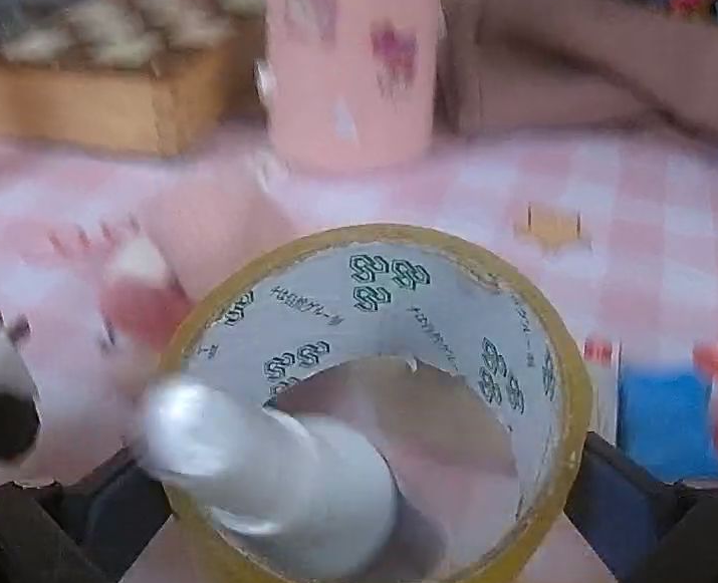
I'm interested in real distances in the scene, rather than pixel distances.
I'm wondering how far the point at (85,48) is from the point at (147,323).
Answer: 21.4 cm
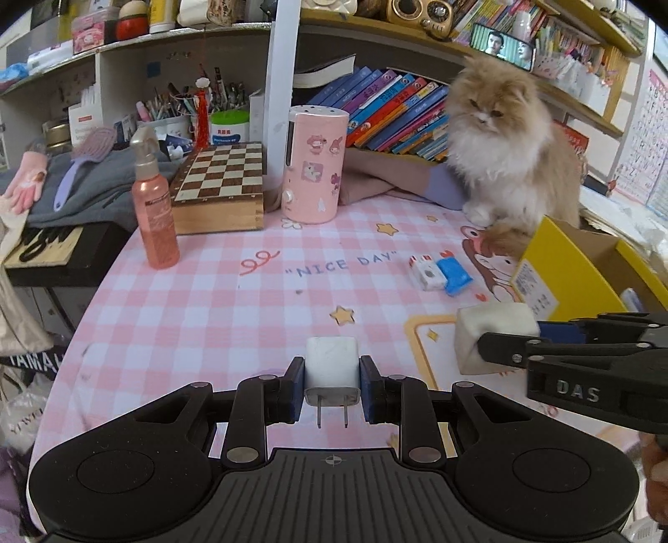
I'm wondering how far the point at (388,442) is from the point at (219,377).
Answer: 15.5 cm
